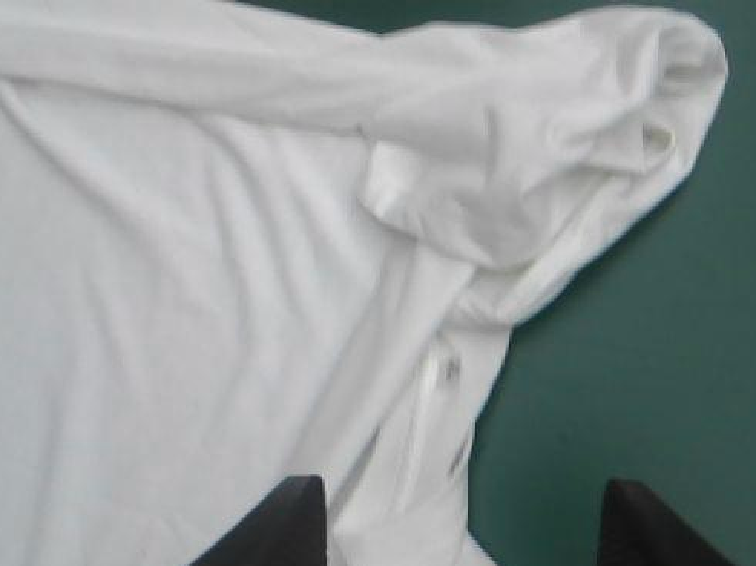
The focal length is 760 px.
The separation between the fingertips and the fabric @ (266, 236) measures 27.2 centimeters.
